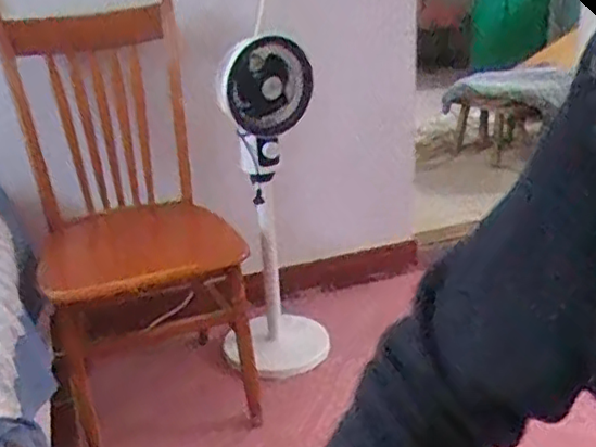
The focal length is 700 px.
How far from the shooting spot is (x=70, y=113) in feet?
7.098

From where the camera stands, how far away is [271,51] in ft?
5.135

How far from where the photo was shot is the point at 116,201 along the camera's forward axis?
8.177ft

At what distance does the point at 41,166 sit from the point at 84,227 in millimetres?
449

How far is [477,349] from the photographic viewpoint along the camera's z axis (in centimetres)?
44.0

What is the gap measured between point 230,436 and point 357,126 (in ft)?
3.223

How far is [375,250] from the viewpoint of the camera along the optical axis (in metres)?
2.297

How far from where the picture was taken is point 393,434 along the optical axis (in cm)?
44.0

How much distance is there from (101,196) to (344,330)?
0.978 meters

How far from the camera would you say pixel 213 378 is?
1.749 meters

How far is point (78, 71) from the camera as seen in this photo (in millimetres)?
1807

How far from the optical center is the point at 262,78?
1.548m

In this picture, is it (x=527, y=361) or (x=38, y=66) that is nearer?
(x=527, y=361)

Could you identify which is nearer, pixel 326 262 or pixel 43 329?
pixel 43 329

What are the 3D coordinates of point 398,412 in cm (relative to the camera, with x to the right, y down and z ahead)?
(6.3, 11.9, 44.3)

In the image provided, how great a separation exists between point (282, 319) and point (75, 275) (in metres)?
0.581

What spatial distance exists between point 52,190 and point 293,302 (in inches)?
33.78

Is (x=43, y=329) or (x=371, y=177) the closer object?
(x=43, y=329)

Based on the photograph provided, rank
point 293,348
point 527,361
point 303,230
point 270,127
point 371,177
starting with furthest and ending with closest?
point 371,177
point 303,230
point 293,348
point 270,127
point 527,361

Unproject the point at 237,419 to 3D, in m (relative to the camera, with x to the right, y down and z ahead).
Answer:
(-0.142, 0.459, 1.630)

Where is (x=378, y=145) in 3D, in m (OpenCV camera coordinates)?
(0.251, -0.243, 2.196)

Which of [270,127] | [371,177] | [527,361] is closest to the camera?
[527,361]

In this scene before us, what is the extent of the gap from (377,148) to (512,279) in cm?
178.2
